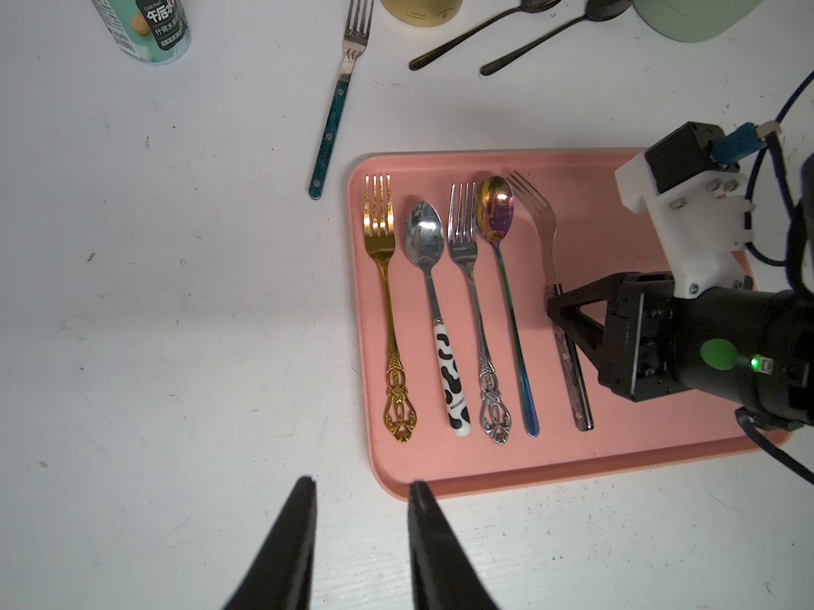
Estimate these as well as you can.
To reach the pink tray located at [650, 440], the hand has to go right.
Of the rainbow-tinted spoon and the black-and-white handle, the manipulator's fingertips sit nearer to the black-and-white handle.
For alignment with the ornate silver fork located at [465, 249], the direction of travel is right.
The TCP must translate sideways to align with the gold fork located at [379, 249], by 0.011 m to the right.
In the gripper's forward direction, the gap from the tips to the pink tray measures 0.147 m.
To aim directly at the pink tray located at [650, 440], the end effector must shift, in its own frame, down.
